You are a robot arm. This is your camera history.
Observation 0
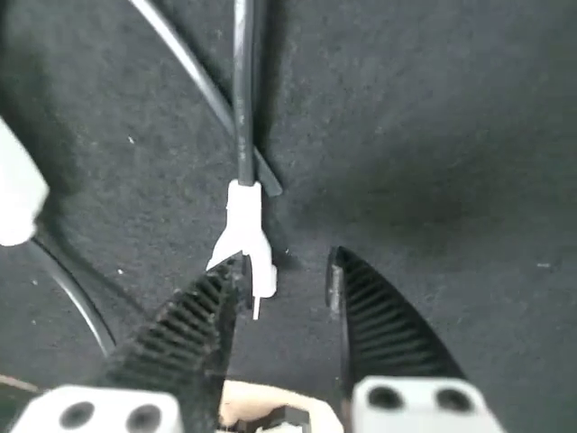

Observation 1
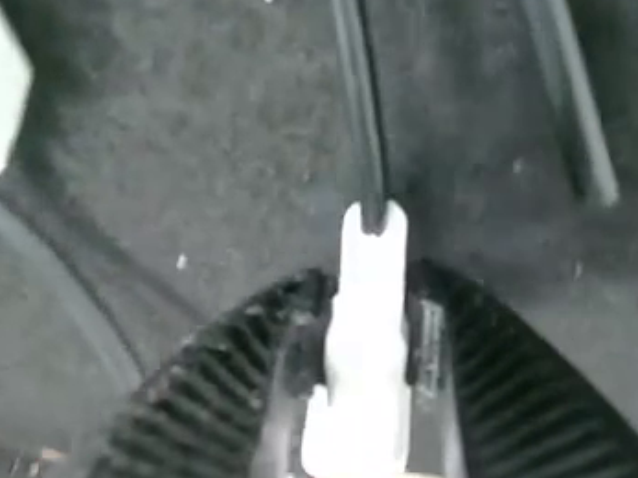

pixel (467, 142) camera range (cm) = 10.7
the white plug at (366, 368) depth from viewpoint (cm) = 12.3
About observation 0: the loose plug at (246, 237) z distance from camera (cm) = 13.0
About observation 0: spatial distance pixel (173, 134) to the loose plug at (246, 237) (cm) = 3.8
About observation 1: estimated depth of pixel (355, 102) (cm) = 10.1
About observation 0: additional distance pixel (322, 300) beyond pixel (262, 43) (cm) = 4.7
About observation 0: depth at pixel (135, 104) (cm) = 11.6
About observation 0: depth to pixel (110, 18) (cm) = 10.5
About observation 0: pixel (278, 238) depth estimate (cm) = 13.9
